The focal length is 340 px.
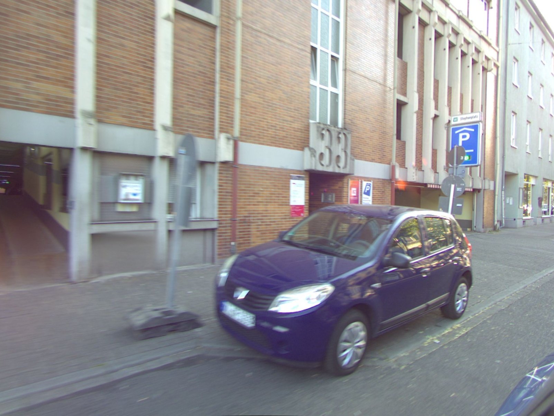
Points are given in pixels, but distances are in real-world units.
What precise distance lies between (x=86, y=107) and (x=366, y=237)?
467 cm

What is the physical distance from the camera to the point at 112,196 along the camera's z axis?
590cm

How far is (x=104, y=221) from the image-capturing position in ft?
19.1

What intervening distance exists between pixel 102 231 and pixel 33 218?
552cm

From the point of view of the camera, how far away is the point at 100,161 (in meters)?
5.80

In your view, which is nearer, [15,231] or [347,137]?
[15,231]

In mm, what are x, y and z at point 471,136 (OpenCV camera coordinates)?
(7457, -2642, 13522)

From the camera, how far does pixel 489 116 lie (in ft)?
58.3

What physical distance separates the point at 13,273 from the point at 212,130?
431cm

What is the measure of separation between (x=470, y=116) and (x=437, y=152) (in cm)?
171

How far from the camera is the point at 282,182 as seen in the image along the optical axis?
8.22 meters

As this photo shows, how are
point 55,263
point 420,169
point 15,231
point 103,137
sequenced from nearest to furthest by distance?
point 103,137 → point 55,263 → point 15,231 → point 420,169

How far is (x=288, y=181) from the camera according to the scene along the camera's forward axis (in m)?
8.35

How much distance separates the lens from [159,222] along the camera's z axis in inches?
243

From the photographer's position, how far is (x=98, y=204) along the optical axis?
567 cm

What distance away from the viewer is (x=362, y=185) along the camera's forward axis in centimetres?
1046

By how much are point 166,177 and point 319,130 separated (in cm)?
420

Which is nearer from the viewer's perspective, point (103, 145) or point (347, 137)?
point (103, 145)

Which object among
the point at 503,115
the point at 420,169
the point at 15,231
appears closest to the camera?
the point at 15,231

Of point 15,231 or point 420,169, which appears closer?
point 15,231

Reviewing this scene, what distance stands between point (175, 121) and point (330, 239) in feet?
12.0

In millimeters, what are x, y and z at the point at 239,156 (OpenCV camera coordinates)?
(-809, -1067, 7358)

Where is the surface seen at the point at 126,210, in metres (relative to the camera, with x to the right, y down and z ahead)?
(-2.73, 0.05, 6.09)
